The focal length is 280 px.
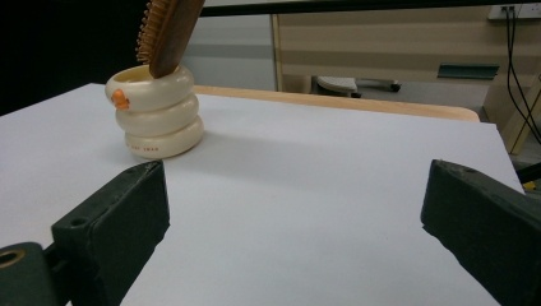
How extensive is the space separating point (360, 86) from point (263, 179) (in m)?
2.005

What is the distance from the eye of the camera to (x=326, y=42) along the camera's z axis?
1389 mm

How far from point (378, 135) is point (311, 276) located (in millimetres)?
218

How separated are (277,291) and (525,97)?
1475mm

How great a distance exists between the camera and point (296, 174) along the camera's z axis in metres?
0.301

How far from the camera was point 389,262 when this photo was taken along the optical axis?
201 millimetres

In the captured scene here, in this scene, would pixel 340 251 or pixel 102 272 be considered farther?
pixel 340 251

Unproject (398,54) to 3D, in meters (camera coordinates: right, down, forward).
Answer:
(0.600, -0.459, 1.283)

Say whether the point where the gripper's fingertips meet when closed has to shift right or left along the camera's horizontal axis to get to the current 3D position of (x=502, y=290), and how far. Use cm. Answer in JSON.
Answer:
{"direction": "right", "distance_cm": 4.8}

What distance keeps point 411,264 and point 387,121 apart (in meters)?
0.231

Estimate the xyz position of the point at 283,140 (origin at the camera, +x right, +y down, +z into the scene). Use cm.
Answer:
(1.8, -1.6, 36.4)

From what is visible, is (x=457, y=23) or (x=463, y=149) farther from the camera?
(x=457, y=23)

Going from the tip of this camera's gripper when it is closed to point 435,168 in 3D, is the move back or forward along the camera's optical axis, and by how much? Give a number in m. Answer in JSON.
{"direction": "back", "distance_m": 0.025}

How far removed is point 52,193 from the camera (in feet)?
1.011

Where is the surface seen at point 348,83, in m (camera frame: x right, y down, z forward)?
(0.551, -0.482, 1.927)

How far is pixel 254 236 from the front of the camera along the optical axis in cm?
23.2

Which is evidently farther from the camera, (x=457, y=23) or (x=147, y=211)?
(x=457, y=23)

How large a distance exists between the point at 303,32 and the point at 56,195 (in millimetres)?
1345

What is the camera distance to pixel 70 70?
1389 mm

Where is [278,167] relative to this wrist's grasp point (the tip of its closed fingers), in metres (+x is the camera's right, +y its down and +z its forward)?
(0.001, 0.010, 0.200)

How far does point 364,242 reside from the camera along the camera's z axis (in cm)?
21.6

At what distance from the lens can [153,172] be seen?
0.275 feet

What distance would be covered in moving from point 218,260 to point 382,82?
2171 millimetres

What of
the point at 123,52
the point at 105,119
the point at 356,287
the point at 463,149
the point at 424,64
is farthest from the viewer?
the point at 123,52

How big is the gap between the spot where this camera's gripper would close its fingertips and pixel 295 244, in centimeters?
12.8

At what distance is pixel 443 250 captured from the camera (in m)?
0.204

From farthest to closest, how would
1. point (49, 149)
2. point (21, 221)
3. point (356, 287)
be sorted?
point (49, 149)
point (21, 221)
point (356, 287)
